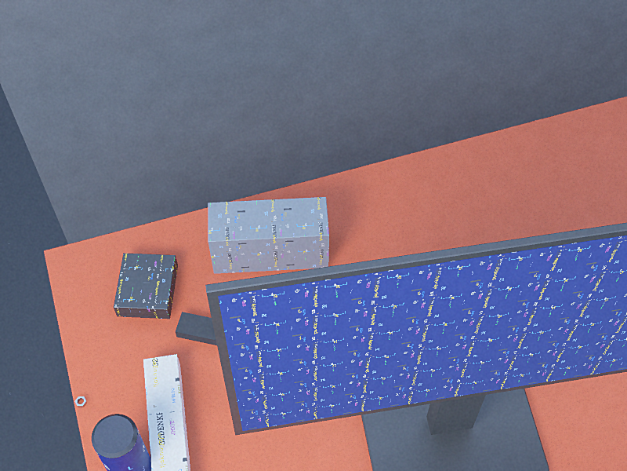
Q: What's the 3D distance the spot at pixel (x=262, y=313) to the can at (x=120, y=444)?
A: About 35 cm
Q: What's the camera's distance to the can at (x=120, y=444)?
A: About 106 cm
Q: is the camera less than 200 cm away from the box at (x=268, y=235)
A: Yes
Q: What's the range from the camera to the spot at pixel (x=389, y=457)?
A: About 118 cm
